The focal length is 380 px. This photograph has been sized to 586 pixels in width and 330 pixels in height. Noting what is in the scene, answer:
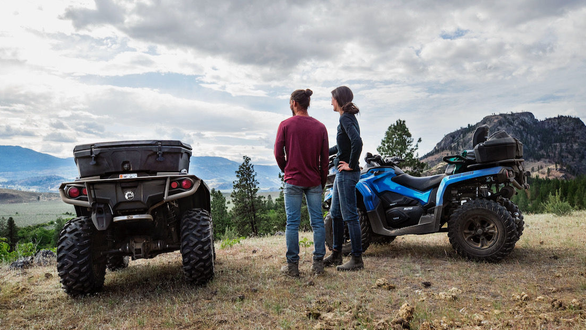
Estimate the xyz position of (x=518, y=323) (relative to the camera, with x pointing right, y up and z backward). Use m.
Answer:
(1.72, -1.21, -2.85)

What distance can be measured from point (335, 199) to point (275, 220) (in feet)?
130

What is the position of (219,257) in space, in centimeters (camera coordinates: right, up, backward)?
(-139, -174, -703)

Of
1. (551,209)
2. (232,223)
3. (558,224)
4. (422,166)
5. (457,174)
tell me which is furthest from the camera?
(232,223)

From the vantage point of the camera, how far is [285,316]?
3531 mm

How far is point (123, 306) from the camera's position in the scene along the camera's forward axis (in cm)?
410

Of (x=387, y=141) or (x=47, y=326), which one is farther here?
(x=387, y=141)

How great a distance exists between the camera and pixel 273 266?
5930 mm

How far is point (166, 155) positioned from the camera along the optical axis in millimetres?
4863

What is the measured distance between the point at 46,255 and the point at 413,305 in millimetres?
8257

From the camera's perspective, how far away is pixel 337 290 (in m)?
4.31

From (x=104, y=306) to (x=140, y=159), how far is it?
5.71 ft

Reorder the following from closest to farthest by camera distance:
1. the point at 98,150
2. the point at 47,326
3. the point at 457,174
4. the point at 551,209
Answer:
the point at 47,326
the point at 98,150
the point at 457,174
the point at 551,209

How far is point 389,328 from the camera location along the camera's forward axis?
3006 millimetres

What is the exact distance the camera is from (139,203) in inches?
177

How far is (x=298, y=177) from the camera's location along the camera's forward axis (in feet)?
16.3

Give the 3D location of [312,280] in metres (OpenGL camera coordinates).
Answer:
(0.24, -1.46, -4.73)

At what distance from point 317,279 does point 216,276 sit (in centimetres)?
149

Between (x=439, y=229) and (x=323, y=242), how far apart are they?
1.97 meters

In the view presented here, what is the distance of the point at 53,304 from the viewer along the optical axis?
4417 millimetres

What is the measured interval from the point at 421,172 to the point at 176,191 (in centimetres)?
2853

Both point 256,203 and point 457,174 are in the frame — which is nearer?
point 457,174

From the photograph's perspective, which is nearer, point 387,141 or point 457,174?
point 457,174
